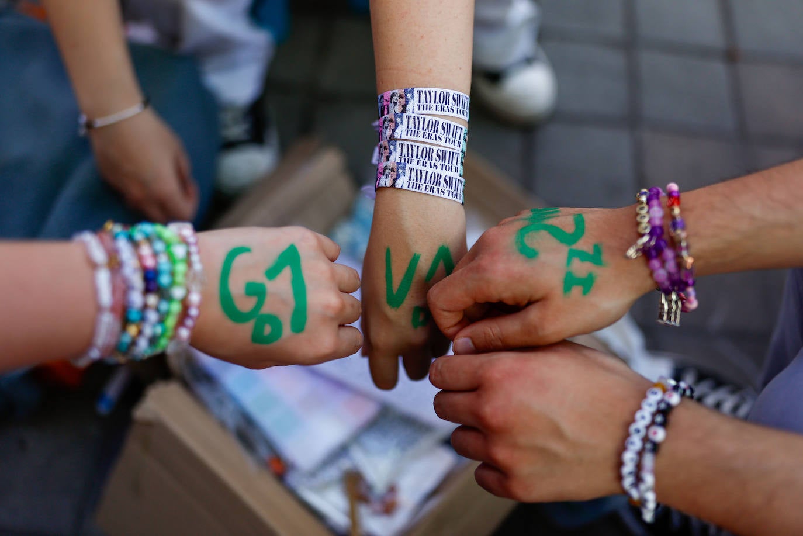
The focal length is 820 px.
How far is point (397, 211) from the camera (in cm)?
49.1
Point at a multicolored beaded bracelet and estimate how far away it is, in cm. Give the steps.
Location: (143, 287)
Edges: (125, 360), (156, 223)
Size in the image = √((156 − 125)² + (360 − 223)²) = 140 px
Real size ≈ 6.8 cm
Depth = focal length × real size ÷ size in the image = 820 × 6.8 ÷ 140 = 39.8 cm
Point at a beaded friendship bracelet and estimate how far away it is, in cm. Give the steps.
Location: (649, 443)
Edges: (633, 504), (665, 379)
Size in the image = √((665 − 633)² + (504 − 379)²) = 129 px
Real size ≈ 6.3 cm
Depth = focal length × real size ÷ size in the image = 820 × 6.3 ÷ 129 = 40.0 cm
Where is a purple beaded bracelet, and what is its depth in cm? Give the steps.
Location: (665, 253)
Edges: (652, 187), (679, 324)
Size in the image = √((679 − 652)² + (324 − 187)²) = 140 px
Real size ≈ 7.3 cm
Depth = focal length × real size ÷ size in the image = 820 × 7.3 ÷ 140 = 42.8 cm
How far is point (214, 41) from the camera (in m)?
0.774
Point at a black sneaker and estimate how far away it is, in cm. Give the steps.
Location: (245, 148)
Edges: (238, 193), (251, 105)
Size in the image = √((251 − 238)² + (193 − 105)²) = 89 px
Real size ≈ 8.8 cm
Depth = focal length × real size ÷ size in the image = 820 × 8.8 ÷ 89 = 81.1 cm
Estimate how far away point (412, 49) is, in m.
0.504
